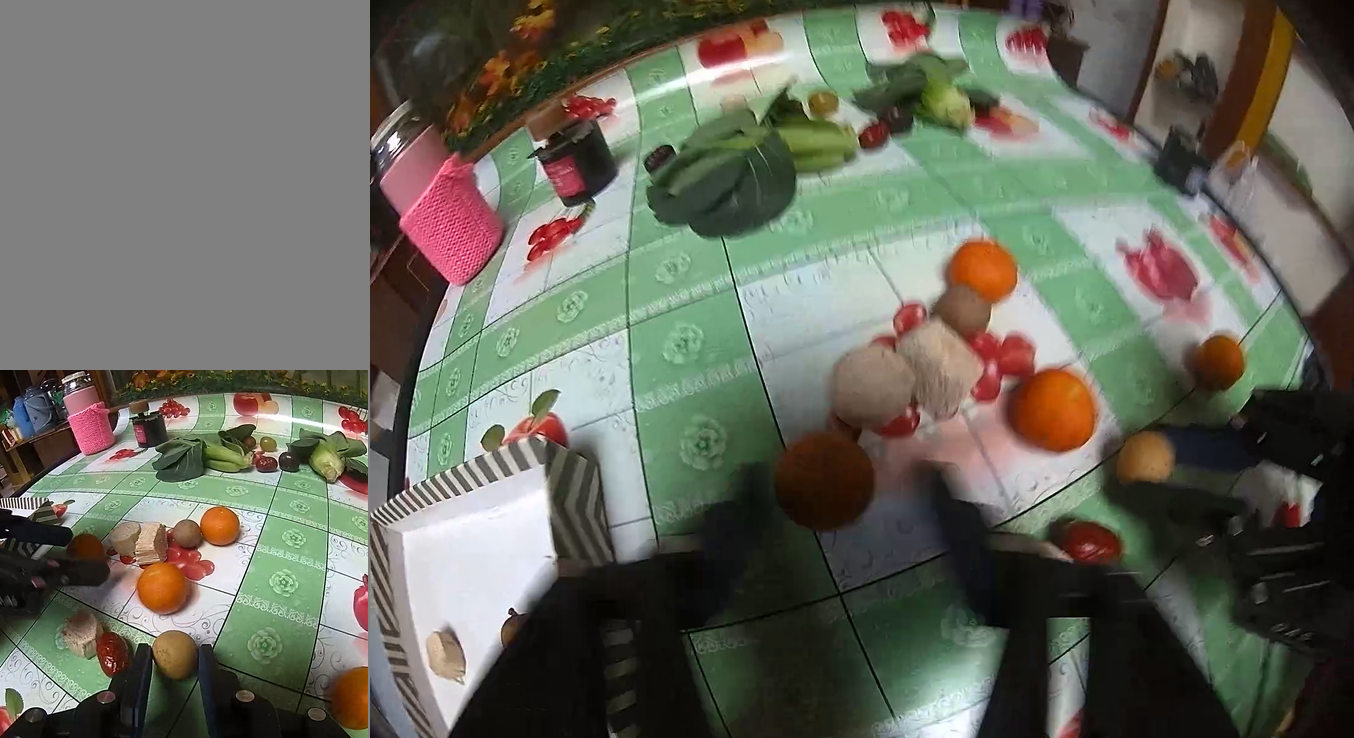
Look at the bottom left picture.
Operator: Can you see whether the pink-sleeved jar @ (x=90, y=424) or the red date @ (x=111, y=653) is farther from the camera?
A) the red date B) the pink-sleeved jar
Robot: B
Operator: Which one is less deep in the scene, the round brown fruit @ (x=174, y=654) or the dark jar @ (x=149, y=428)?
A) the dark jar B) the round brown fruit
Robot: B
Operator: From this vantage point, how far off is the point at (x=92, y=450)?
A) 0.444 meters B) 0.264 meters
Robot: A
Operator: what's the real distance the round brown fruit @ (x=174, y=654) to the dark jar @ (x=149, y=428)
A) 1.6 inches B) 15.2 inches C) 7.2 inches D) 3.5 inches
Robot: B
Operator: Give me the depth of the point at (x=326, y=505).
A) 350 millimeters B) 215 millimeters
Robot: B
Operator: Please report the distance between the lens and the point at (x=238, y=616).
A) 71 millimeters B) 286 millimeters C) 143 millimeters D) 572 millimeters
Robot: C
